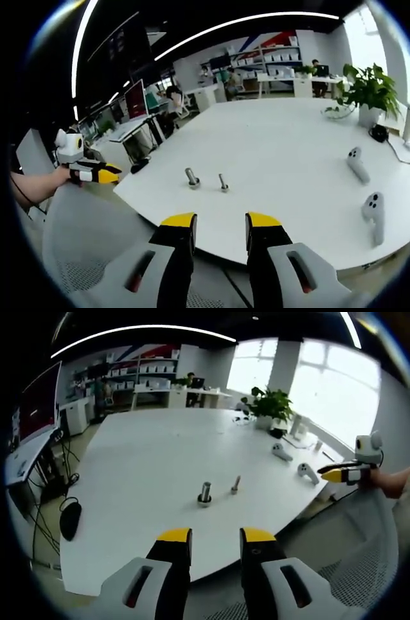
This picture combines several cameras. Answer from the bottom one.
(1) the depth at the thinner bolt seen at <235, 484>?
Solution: 389 mm
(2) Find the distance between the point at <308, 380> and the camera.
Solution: 1785 mm
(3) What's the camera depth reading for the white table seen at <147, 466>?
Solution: 422 mm
